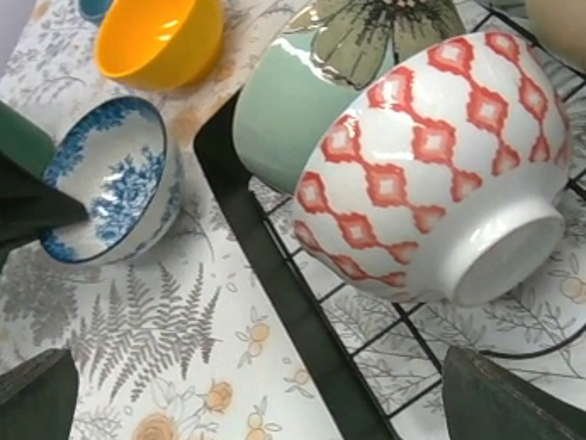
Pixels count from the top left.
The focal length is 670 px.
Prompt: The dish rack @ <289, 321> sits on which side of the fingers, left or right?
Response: That's right.

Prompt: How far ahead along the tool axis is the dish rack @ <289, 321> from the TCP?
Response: Looks like 3.5 inches.

